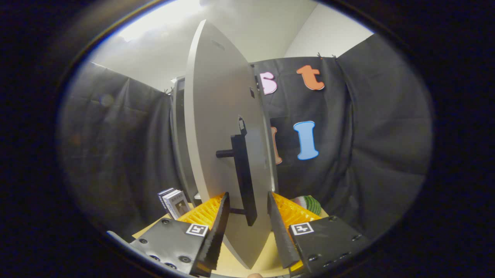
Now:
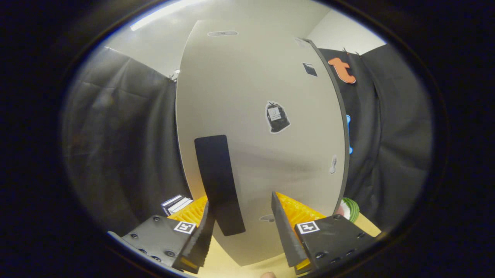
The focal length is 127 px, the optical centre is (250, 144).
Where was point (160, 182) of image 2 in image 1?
[158, 180]
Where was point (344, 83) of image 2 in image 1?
[311, 90]
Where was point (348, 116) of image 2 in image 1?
[311, 122]
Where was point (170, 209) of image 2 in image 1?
[164, 198]
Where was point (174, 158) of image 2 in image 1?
[170, 161]
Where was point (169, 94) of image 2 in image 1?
[164, 107]
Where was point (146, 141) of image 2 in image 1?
[147, 148]
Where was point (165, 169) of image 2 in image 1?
[162, 170]
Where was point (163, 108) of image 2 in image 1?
[159, 120]
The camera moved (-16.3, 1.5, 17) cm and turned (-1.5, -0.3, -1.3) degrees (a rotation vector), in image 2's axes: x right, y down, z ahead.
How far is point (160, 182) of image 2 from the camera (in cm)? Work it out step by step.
In image 1: (158, 180)
Lens distortion: too large to triangulate
Estimated depth ≈ 64.0 cm
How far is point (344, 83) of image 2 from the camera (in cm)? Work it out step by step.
In image 1: (311, 90)
Lens distortion: too large to triangulate
Estimated depth ≈ 52.5 cm
